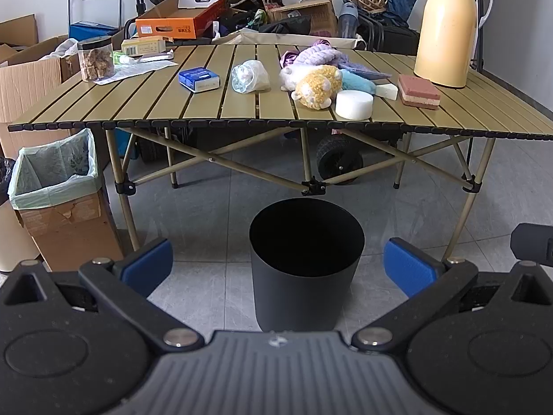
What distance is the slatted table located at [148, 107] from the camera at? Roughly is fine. Looks like 21 inches.
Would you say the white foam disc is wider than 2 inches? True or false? true
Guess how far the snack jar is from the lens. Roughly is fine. Estimated at 25 inches.
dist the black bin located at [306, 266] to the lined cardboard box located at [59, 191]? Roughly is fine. Just about 23 inches.
